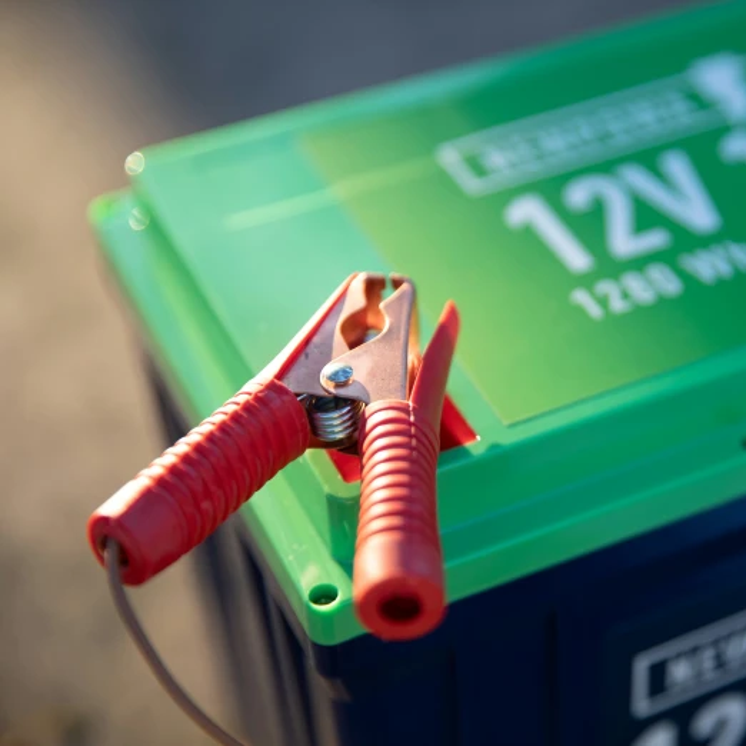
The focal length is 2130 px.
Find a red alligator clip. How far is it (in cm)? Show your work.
Pixel: (305, 413)
Endpoints: (102, 562), (448, 373)
Apparent span = √((448 − 102)² + (562 − 373)²) = 394 px
True span ≈ 8.9 cm
Depth = focal length × true span / apparent span = 2130 × 8.9 / 394 = 48.1 cm
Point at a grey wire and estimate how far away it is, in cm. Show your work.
Pixel: (155, 656)
Endpoints: (105, 546), (222, 745)
Apparent span = √((222 − 105)² + (745 − 546)²) = 231 px
True span ≈ 5.1 cm
Depth = focal length × true span / apparent span = 2130 × 5.1 / 231 = 47.0 cm
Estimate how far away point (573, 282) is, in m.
0.60
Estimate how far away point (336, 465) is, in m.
0.54
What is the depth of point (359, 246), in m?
0.61
